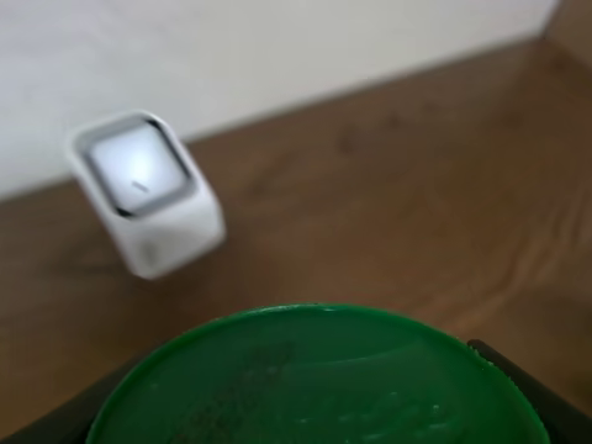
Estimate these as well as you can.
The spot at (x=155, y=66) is 0.106 m above the table.
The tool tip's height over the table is 0.247 m.
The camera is 0.343 m above the table.
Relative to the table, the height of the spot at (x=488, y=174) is 0.000 m.
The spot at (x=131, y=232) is 0.061 m above the table.
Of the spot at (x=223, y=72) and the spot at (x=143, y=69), the spot at (x=143, y=69) is higher.
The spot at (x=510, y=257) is 0.000 m above the table.
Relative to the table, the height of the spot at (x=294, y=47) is 0.092 m.
